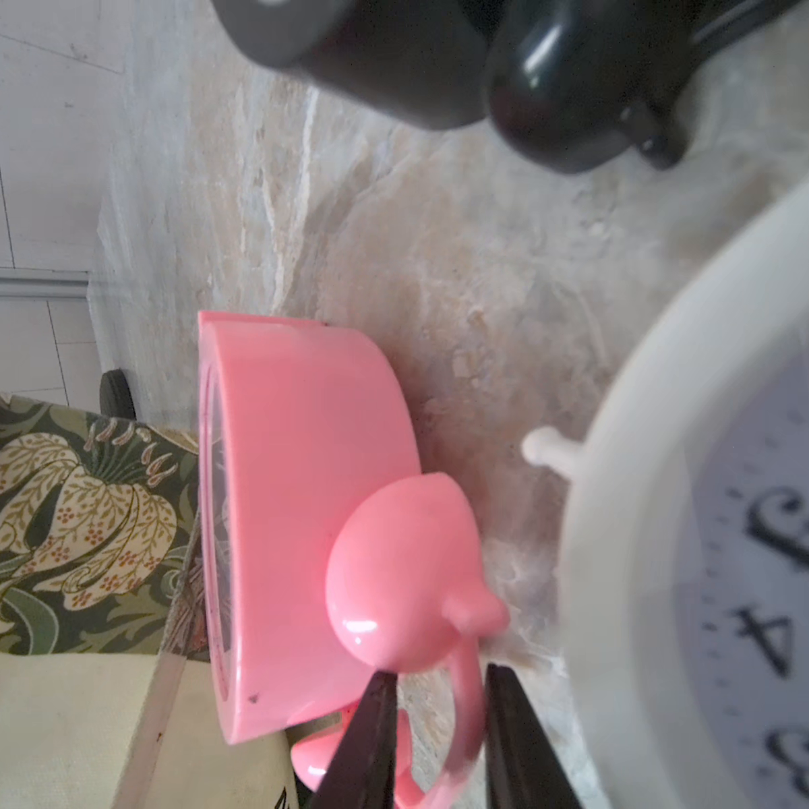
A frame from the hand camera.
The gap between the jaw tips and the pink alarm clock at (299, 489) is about 5 cm.
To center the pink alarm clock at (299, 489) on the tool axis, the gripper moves 3 cm to the left and 3 cm up.
